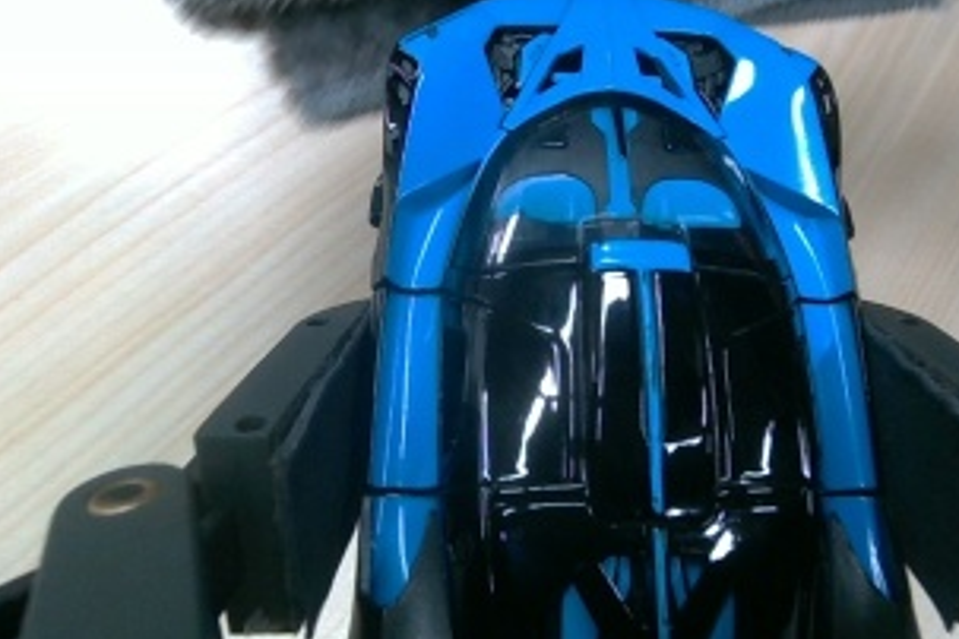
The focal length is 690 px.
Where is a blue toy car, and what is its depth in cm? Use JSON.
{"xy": [625, 529], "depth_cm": 7.0}
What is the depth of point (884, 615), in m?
0.070
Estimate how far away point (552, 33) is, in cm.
9.8
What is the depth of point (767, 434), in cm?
7.5
